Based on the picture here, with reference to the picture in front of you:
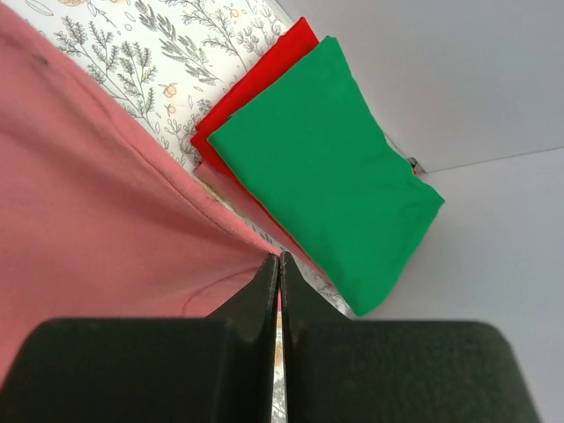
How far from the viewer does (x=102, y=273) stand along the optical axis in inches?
7.84

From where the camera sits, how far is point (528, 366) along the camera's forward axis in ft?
1.05

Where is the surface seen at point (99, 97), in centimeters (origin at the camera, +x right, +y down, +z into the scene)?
(-9.5, -6.1, 17.7)

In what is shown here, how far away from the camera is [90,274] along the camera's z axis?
0.650 ft

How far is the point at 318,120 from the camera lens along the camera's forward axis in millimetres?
360

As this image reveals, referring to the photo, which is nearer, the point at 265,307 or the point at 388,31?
the point at 265,307

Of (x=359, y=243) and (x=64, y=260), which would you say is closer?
(x=64, y=260)

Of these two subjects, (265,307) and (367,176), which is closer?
(265,307)

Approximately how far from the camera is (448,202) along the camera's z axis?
517 millimetres

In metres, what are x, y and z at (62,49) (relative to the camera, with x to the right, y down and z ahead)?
(-0.195, -0.147, 0.304)

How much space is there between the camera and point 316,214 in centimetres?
33.8

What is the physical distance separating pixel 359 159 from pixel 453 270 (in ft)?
0.63

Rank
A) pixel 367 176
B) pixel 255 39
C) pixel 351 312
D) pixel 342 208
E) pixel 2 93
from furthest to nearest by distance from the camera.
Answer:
pixel 351 312, pixel 255 39, pixel 367 176, pixel 342 208, pixel 2 93

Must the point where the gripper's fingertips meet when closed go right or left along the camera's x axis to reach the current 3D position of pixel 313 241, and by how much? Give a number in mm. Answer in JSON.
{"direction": "right", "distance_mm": 32}

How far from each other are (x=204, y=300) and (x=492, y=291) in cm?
33.6

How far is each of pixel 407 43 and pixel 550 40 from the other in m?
0.14

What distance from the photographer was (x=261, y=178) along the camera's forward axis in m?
0.32

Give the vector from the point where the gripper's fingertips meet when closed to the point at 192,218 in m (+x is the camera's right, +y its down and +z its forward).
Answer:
(-0.048, -0.017, 0.041)

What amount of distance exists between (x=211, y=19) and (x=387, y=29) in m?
0.21

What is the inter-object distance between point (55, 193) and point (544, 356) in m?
0.41

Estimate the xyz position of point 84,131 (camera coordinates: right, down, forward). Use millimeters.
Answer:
(-105, -45, 182)

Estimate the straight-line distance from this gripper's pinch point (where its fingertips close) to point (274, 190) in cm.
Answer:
18.4

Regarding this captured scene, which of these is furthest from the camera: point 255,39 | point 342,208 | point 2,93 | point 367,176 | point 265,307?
point 255,39

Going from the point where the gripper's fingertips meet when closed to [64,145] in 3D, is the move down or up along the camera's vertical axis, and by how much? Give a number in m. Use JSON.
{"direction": "up", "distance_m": 0.057}

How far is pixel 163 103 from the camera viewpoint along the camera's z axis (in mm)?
350

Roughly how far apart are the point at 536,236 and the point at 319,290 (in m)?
0.26

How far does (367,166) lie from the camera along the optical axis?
39.6 centimetres
